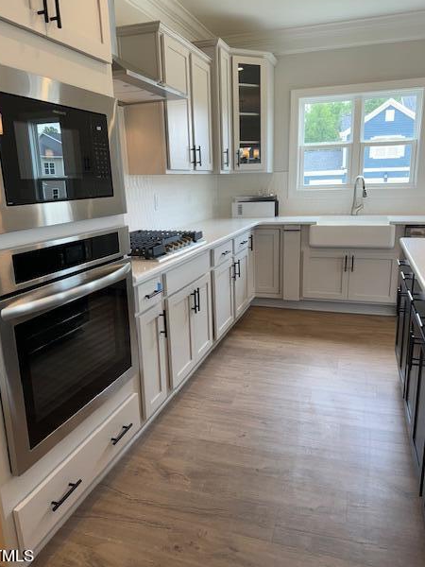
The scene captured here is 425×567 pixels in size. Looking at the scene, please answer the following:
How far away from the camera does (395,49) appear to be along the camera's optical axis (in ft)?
13.1

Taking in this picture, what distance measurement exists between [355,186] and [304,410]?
9.05 ft

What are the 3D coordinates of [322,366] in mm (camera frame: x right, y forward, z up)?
(793, 3025, -595)

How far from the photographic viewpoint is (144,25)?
2.61m

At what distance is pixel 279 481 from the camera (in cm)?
191

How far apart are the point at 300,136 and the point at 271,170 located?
0.48m

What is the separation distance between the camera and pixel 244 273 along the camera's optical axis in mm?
3815

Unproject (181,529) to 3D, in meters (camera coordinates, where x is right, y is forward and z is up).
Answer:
(-0.12, 1.67, -0.97)

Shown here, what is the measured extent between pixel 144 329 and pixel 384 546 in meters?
1.34

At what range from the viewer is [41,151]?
1328 millimetres

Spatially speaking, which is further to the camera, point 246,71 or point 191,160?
point 246,71

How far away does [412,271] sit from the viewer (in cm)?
213

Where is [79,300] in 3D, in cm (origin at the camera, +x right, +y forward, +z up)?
(-49, 156, -6)

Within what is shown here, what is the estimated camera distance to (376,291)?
13.0ft

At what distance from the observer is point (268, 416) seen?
7.93 feet

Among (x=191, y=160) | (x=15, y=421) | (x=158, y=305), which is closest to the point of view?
(x=15, y=421)

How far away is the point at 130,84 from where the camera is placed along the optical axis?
2162 mm

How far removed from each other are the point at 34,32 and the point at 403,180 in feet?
12.9

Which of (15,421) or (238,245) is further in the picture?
(238,245)

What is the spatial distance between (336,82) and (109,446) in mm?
4020

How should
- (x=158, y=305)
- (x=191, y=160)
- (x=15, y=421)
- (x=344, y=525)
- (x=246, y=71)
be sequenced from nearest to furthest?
(x=15, y=421) < (x=344, y=525) < (x=158, y=305) < (x=191, y=160) < (x=246, y=71)

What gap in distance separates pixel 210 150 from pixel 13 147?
2.60m

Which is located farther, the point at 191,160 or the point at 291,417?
the point at 191,160
